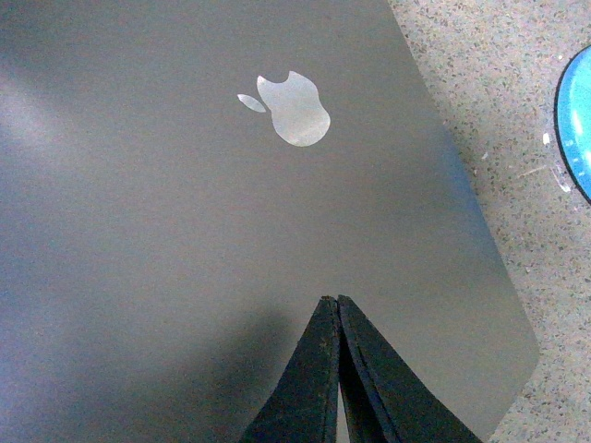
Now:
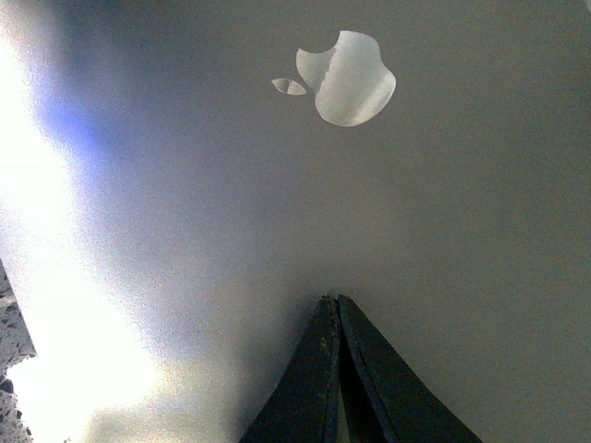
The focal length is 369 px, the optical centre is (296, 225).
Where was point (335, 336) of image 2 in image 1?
on the gripper
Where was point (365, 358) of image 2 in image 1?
on the gripper
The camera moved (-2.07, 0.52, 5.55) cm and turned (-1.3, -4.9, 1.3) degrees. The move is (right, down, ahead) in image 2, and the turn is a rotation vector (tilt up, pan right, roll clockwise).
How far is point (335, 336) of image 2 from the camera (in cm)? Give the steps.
Same point in image 1: it moves with the camera, so can't triangulate
Depth ≈ 8.1 cm
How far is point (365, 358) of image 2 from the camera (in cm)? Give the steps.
Same point in image 1: it moves with the camera, so can't triangulate
Depth ≈ 7.3 cm
